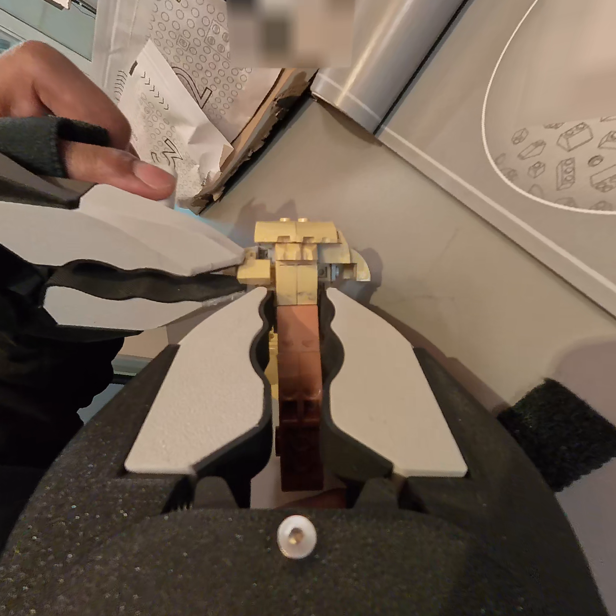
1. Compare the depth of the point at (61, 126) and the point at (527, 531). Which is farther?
the point at (61, 126)
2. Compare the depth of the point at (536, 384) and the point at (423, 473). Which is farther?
the point at (536, 384)
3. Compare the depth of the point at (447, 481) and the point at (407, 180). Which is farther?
the point at (407, 180)
